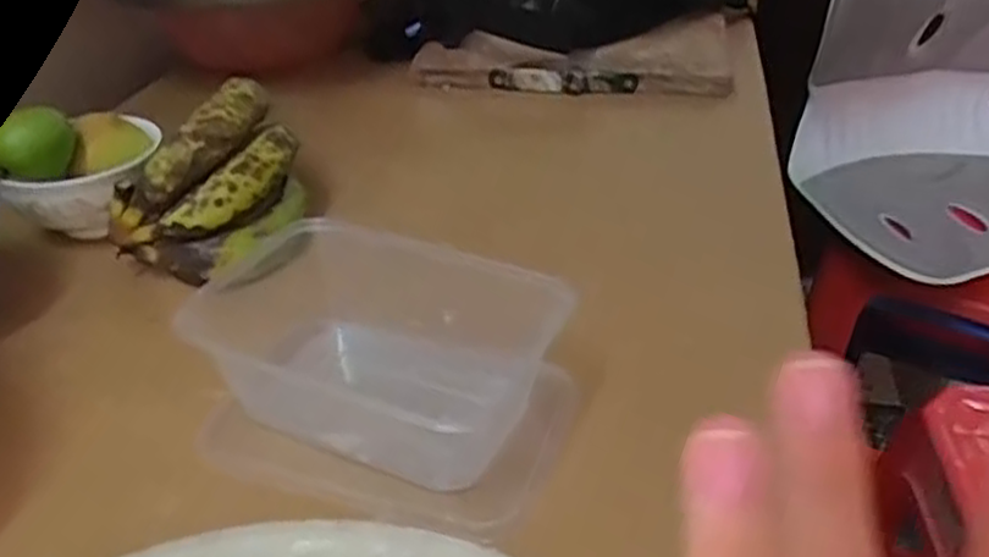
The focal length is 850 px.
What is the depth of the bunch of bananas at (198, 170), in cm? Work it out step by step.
Edge pixels: (116, 255), (293, 134)
Actual size ≈ 13.5 cm
Size in pixels = sqrt((293 - 116)^2 + (255 - 134)^2) = 214 px
Depth = focal length * actual size / size in pixels = 850 * 13.5 / 214 = 53.6 cm
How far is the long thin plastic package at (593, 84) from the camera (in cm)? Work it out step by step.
Edge pixels: (414, 75), (733, 90)
Actual size ≈ 29.4 cm
Size in pixels = sqrt((733 - 414)^2 + (90 - 75)^2) = 319 px
Depth = focal length * actual size / size in pixels = 850 * 29.4 / 319 = 78.3 cm
